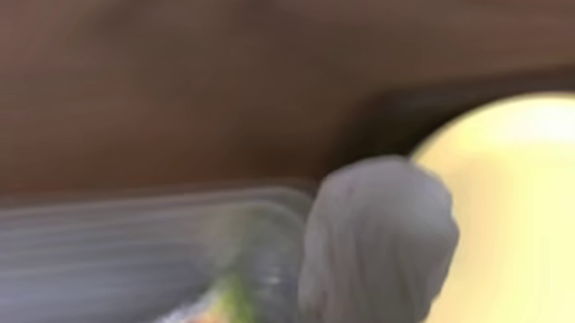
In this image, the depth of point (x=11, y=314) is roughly 287 mm.
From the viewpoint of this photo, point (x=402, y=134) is 304 mm away.
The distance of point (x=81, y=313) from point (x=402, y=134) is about 178 mm.
